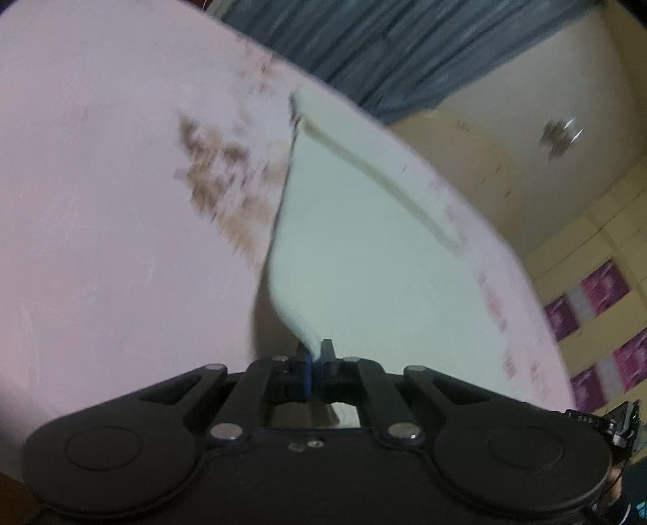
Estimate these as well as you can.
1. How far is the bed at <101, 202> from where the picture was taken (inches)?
4.9 inches
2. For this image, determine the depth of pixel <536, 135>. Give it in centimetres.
162.7 centimetres
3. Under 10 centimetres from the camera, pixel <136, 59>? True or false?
false
